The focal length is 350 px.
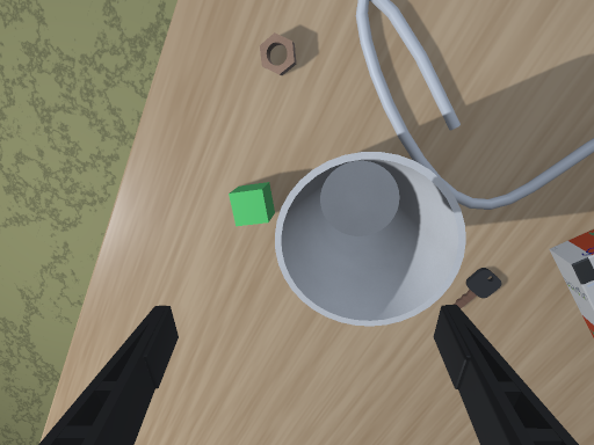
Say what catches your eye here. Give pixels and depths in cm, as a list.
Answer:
- cup (370, 239): 22.8 cm
- key (479, 286): 23.5 cm
- nut (269, 46): 20.1 cm
- cube (252, 204): 21.8 cm

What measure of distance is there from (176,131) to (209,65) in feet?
0.16

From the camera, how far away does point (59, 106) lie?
97.7 centimetres

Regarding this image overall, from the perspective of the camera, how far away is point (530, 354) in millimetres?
250

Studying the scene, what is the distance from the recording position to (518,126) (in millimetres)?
205

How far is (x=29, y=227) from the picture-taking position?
1120 mm

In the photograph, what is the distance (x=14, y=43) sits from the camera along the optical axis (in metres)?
0.94

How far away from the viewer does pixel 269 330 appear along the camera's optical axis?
0.896 ft

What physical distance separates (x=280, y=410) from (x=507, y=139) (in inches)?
10.63

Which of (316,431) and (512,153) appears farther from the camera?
(316,431)

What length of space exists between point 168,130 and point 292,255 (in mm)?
131

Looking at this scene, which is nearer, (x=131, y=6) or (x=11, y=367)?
(x=131, y=6)

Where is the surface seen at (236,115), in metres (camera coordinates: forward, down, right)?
(0.224, -0.069, -0.039)

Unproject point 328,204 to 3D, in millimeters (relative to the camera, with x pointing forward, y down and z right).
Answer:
(230, -12, 21)

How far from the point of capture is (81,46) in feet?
3.01

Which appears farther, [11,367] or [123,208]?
[11,367]

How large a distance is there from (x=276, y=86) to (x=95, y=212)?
1.05 m

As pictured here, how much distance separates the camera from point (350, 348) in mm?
268
